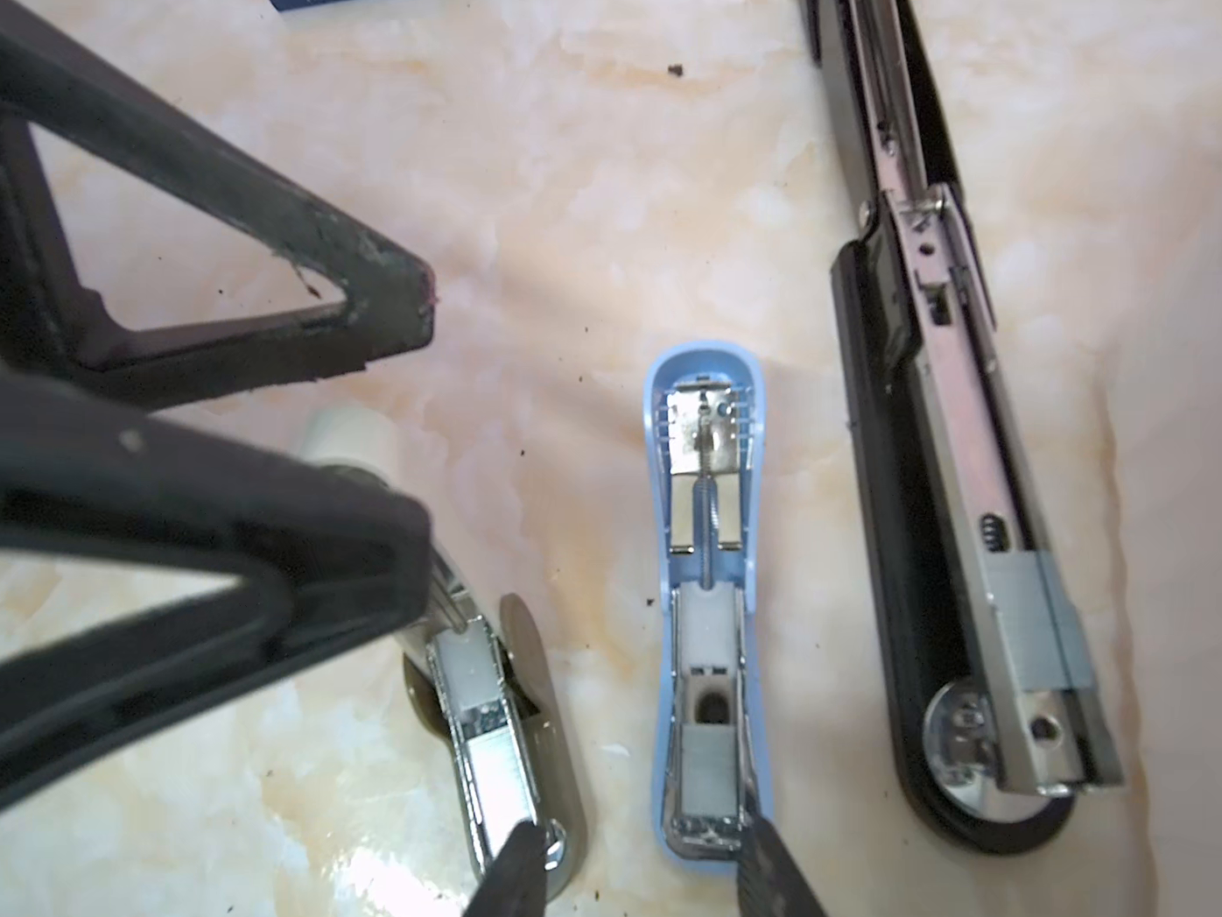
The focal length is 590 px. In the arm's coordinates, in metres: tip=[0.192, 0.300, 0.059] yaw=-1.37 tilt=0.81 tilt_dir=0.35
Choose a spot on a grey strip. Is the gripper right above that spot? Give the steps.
Grey strip: at (701, 764)
Going straight down, the gripper lands at: (659, 816)
Offset right in the picture ≈ 0.010 m
Offset up in the picture ≈ 0.011 m
Picture right, in the arm's axes = (cos(yaw), sin(yaw)) = (cos(-1.37), sin(-1.37)) = (0.199, -0.980)
Picture up, in the arm's axes = (-sin(yaw), cos(yaw)) = (0.980, 0.199)
Move = offset right × picture right + offset up × picture up = 0.010 × (0.199, -0.980) + 0.011 × (0.980, 0.199) = (0.013, -0.008) m
New position = tip + move = (0.192, 0.300) + (0.013, -0.008) = (0.205, 0.292) m
Length of the move = √(0.013² + (-0.008)²) = 0.015 m
Lined up (within 0.02 m)? 0.015 < 0.02, so yes
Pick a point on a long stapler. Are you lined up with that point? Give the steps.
Long stapler: at (975, 536)
Going straight down, the gripper lands at: (659, 816)
Offset right in the picture ≈ 0.070 m
Offset up in the picture ≈ 0.053 m
Picture right, in the arm's axes = (cos(yaw), sin(yaw)) = (cos(-1.37), sin(-1.37)) = (0.199, -0.980)
Picture up, in the arm's axes = (-sin(yaw), cos(yaw)) = (0.980, 0.199)
Move = offset right × picture right + offset up × picture up = 0.070 × (0.199, -0.980) + 0.053 × (0.980, 0.199) = (0.066, -0.058) m
New position = tip + move = (0.192, 0.300) + (0.066, -0.058) = (0.258, 0.242) m
Length of the move = √(0.066² + (-0.058)²) = 0.088 m
Lined up (within 0.02 m)? 0.088 ≥ 0.02, so no
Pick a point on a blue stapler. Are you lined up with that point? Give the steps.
Blue stapler: at (701, 609)
Going straight down, the gripper lands at: (659, 816)
Offset right in the picture ≈ 0.012 m
Offset up in the picture ≈ 0.043 m
Picture right, in the arm's axes = (cos(yaw), sin(yaw)) = (cos(-1.37), sin(-1.37)) = (0.199, -0.980)
Picture up, in the arm's axes = (-sin(yaw), cos(yaw)) = (0.980, 0.199)
Move = offset right × picture right + offset up × picture up = 0.012 × (0.199, -0.980) + 0.043 × (0.980, 0.199) = (0.045, -0.003) m
New position = tip + move = (0.192, 0.300) + (0.045, -0.003) = (0.237, 0.297) m
Length of the move = √(0.045² + (-0.003)²) = 0.045 m
Lined up (within 0.02 m)? 0.045 ≥ 0.02, so no
